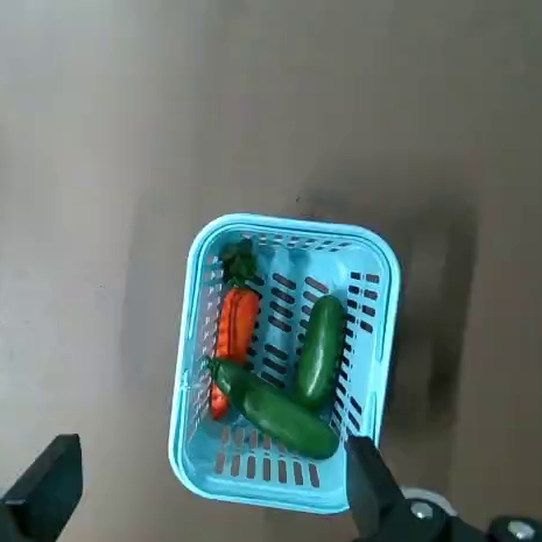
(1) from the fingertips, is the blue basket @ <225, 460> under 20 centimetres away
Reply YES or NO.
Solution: NO
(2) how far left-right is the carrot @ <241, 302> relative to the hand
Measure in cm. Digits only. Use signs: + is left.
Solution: -0.7
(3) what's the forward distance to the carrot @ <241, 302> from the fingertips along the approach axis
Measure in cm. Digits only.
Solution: 38.2
